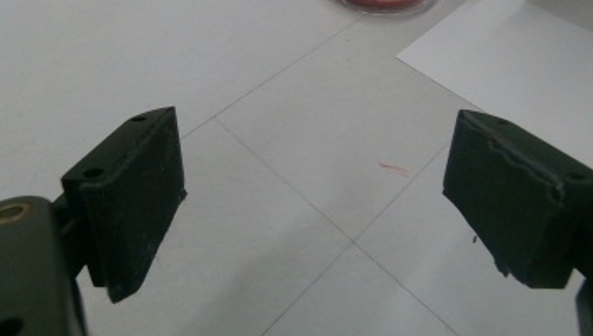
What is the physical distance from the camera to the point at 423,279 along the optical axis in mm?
142

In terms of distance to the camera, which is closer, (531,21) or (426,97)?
(426,97)

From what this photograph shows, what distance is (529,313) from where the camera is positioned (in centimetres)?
13.6

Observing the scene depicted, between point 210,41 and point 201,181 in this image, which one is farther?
point 210,41

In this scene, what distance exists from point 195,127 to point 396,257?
110 mm

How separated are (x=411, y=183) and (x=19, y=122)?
0.19 metres

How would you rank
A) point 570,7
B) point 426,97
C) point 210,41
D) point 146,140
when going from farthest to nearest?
1. point 570,7
2. point 210,41
3. point 426,97
4. point 146,140

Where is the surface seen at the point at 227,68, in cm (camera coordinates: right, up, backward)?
(-3.9, 5.5, -20.3)

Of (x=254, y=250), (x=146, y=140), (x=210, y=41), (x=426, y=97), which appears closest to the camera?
(x=146, y=140)

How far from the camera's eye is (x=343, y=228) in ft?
0.50

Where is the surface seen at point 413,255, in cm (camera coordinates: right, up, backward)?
(4.6, -3.5, -14.7)

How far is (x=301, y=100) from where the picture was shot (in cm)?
19.1

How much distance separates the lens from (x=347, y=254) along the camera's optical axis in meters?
0.15

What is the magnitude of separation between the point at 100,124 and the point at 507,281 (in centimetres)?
19.4

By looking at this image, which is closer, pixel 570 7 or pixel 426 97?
pixel 426 97

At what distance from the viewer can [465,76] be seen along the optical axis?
20.2 cm

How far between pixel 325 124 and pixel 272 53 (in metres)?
0.06

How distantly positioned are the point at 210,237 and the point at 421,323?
86 millimetres

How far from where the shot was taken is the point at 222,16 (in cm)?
22.8

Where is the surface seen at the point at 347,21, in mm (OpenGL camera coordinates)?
(31, 91, -227)

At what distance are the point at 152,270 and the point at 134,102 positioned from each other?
92mm

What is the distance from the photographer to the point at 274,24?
0.23 metres

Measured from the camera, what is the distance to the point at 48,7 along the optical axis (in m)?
0.23
